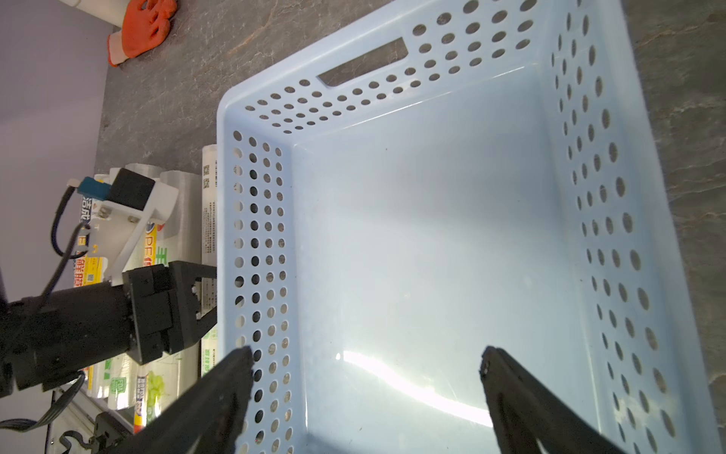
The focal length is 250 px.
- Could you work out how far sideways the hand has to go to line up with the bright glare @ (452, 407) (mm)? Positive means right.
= +67
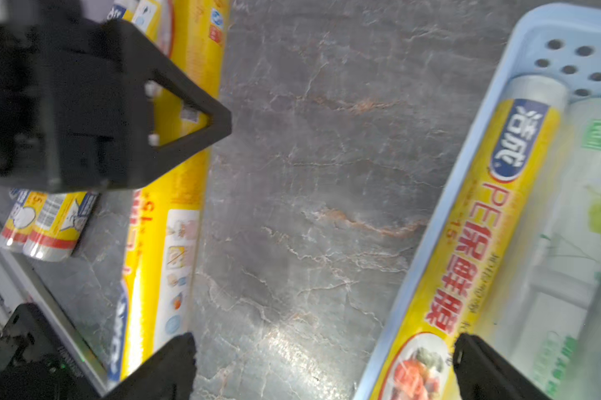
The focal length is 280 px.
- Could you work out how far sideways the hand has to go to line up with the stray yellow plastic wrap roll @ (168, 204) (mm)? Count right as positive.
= -84
